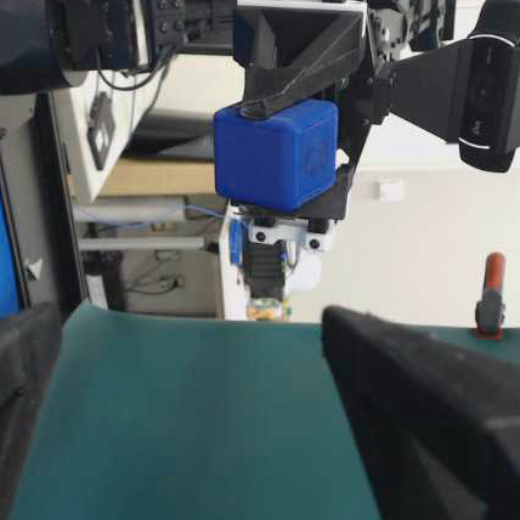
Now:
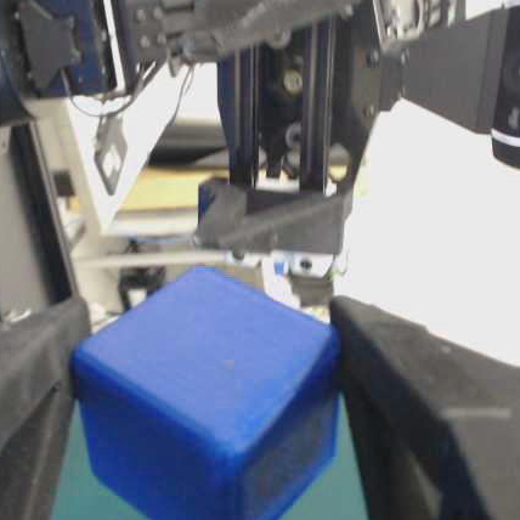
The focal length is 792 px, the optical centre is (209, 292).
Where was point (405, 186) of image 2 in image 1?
[352, 185]
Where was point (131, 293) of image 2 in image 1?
[89, 279]
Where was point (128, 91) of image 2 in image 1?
[149, 68]
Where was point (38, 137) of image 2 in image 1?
[53, 108]
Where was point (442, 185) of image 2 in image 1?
[387, 186]
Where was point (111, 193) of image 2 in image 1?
[99, 167]
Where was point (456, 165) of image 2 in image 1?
[399, 168]
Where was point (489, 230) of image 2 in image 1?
[427, 229]
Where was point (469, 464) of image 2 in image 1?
on the gripper
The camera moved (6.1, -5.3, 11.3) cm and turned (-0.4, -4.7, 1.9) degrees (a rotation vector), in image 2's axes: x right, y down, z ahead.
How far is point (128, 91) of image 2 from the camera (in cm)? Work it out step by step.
Match in image 1: (149, 68)
Lens distortion: small
With the camera's turn undone = (149, 68) rotated by (0.4, 4.7, -1.9) degrees = (207, 64)
Shift in x = 207 - 128 = 79 px
Pixels from centre = 207 - 209 = -2 px
Depth = (focal length · move right - pixels from centre · move ahead) / shift = (792 · 6.1 - (-2) · 11.3) / 79 = (4831.2 - (-22.6)) / 79 = 4853.8 / 79 = 61.4 cm
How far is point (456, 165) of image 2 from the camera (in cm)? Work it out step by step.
Match in image 1: (399, 168)
Lens distortion: small
With the camera's turn undone = (399, 168) rotated by (0.4, 4.7, -1.9) degrees = (465, 152)
Shift in y = 152 - 165 = -13 px
Pixels from centre = 152 - 292 = -140 px
Depth = (focal length · move down - pixels from centre · move ahead) / shift = (792 · (-5.3) - (-140) · 11.3) / (-13) = (-4197.6 - (-1582)) / (-13) = -2615.6 / (-13) = 201.2 cm
